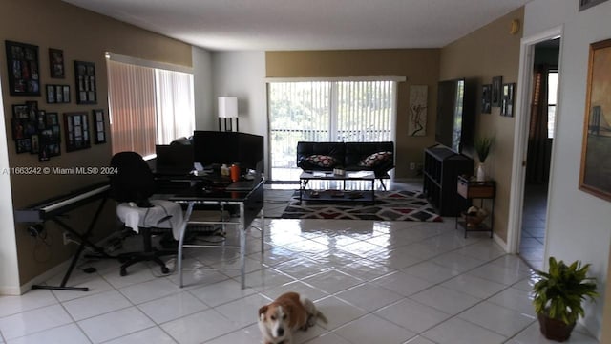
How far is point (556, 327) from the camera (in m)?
2.979
